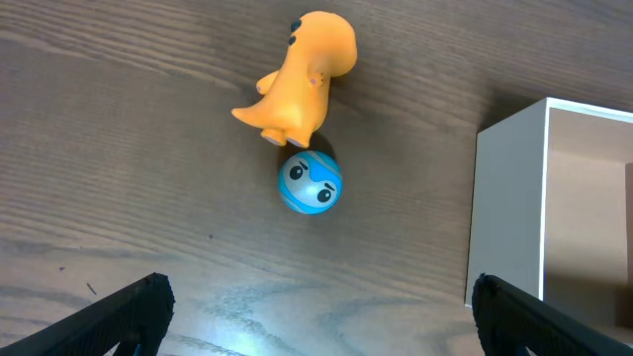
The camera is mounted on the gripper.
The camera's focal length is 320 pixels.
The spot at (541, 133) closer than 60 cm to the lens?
Yes.
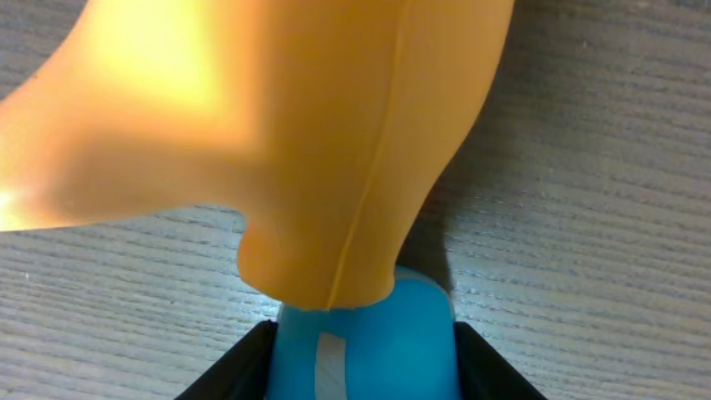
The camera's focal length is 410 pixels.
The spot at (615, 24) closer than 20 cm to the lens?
Yes.
